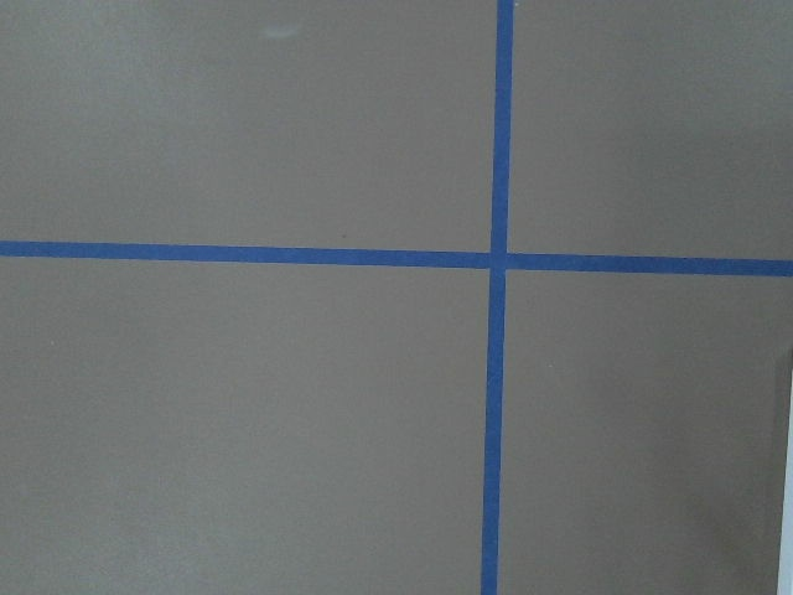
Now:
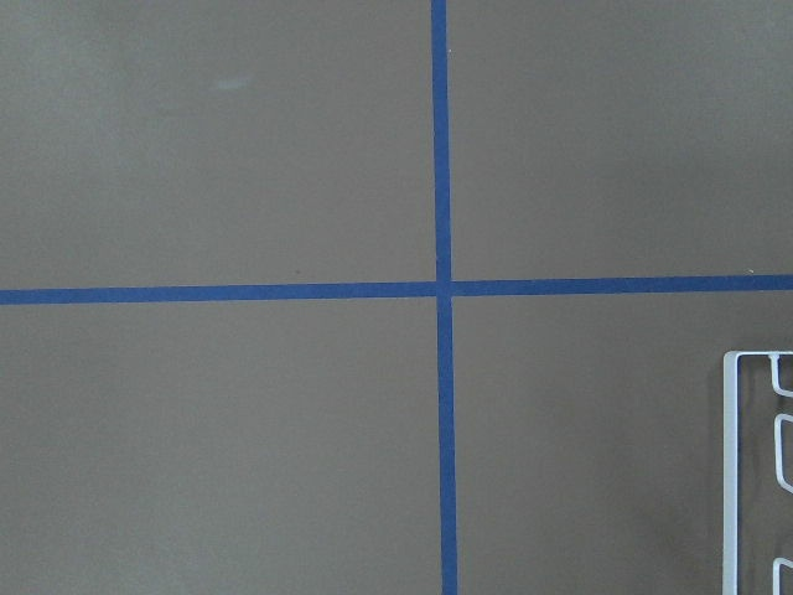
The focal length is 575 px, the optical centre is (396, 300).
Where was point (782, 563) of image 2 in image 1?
out of view
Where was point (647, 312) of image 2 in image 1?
[715, 297]
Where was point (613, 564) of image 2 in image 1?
[663, 560]
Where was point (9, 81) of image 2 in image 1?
[46, 20]
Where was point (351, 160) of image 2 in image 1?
[405, 119]
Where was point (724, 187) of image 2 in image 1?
out of view
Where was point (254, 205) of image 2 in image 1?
[300, 162]
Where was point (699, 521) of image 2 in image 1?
[757, 520]
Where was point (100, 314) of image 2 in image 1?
[134, 270]
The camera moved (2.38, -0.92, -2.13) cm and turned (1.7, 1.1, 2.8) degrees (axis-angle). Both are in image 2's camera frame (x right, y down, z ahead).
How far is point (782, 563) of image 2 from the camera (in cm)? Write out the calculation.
Match in image 1: out of view, so can't triangulate
Estimated depth ~ 35.7 cm
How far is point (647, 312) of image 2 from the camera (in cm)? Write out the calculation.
Match in image 1: (715, 297)
Lens distortion: small
Corrected for the turn = (715, 297) rotated by (-1.7, -1.1, -2.8) degrees = (701, 299)
Shift in x = 701 - 647 = 54 px
Pixels from centre = 701 - 396 = 305 px
Depth = (focal length * move right - pixels from centre * move ahead) / shift = (575 * 2.38 - 305 * (-2.13)) / 54 = (1368.5 - (-649.65)) / 54 = 2018.15 / 54 = 37.4 cm
